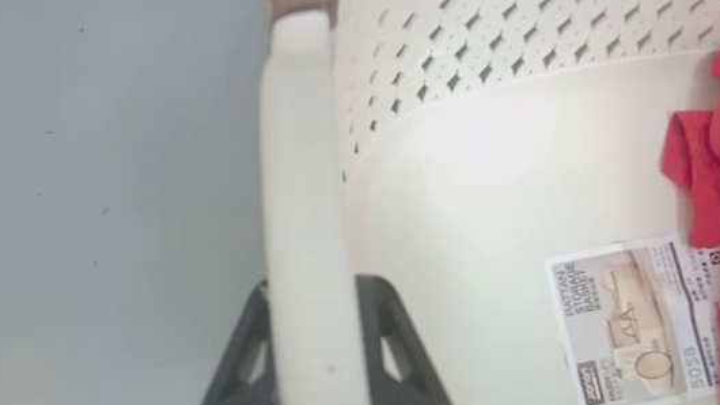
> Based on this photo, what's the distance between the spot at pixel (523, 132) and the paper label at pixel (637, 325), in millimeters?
81 millimeters or so.
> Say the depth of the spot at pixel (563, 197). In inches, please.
Roughly 9.7 inches from the viewpoint.
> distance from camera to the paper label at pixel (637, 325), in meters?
I'd say 0.242 meters.
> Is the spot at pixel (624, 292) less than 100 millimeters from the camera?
No
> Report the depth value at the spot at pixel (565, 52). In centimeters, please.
23.1 centimeters from the camera.
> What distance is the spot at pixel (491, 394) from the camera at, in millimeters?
Somewhere near 228 millimeters.
